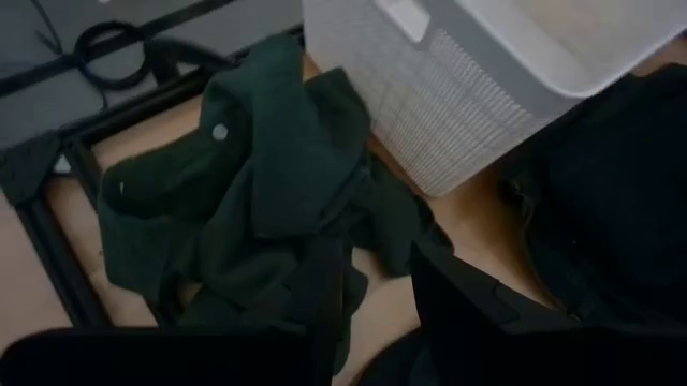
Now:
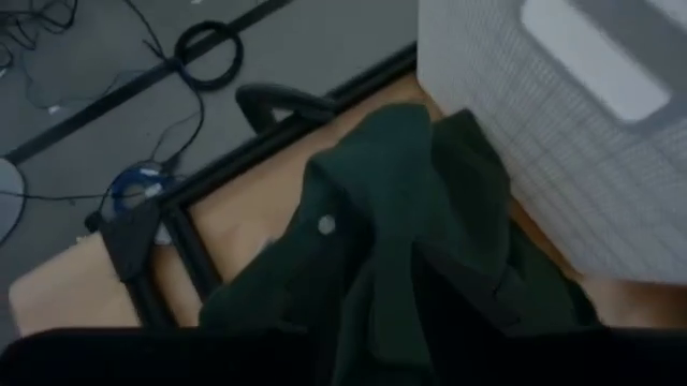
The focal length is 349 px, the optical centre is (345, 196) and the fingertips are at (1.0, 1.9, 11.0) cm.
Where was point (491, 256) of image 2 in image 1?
[345, 153]
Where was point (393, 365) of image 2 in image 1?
[272, 239]
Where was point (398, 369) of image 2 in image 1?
[276, 244]
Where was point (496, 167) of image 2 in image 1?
[359, 108]
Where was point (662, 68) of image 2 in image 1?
out of view
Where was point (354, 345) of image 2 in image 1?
[241, 223]
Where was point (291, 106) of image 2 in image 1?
[195, 61]
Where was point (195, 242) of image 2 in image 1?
[97, 175]
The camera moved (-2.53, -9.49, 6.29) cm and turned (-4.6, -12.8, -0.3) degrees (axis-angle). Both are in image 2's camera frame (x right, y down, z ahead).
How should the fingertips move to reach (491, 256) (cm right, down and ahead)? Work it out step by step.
Match in image 1: (345, 153)
Lens distortion: small
With the camera's turn undone = (345, 153) rotated by (4.6, 12.8, 0.3) degrees = (425, 123)
Disparity in y = 123 - 256 = -133 px
Pixels from centre = 123 - 196 = -73 px
Depth = (focal length · move down - pixels from centre · move ahead) / disparity = (349 · (-9.49) - (-73) · 6.29) / (-133) = (-3312.01 - (-459.17)) / (-133) = -2852.84 / (-133) = 21.4 cm
Right of the camera = (x - centre x) · depth / focal length = (491 - 345) · 21.4 / 349 = 9.0 cm
Down from the camera = (y - centre y) · depth / focal length = (256 - 196) · 21.4 / 349 = 3.7 cm
From the fingertips = (right, down, depth) - fingertips = (9.0, 3.7, 21.4) - (1.0, 1.9, 11.0) = (8.0, 1.8, 10.4) cm
If I closed now, would that point be between the fingertips? no
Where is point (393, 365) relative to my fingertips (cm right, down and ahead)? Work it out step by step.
Match in image 1: (272, 239)
Lens distortion: small
With the camera's turn undone = (272, 239) rotated by (4.6, 12.8, 0.3) degrees = (351, 210)
Disparity in y = 210 - 365 = -155 px
Pixels from centre = 210 - 196 = 14 px
Depth = (focal length · move down - pixels from centre · move ahead) / disparity = (349 · (-9.49) - 14 · 6.29) / (-155) = (-3312.01 - 88.06) / (-155) = -3400.07 / (-155) = 21.9 cm
Right of the camera = (x - centre x) · depth / focal length = (393 - 345) · 21.9 / 349 = 3.0 cm
Down from the camera = (y - centre y) · depth / focal length = (365 - 196) · 21.9 / 349 = 10.6 cm
From the fingertips = (right, down, depth) - fingertips = (3.0, 10.6, 21.9) - (1.0, 1.9, 11.0) = (2.0, 8.7, 10.9) cm
If I closed now, would that point be between the fingertips? no
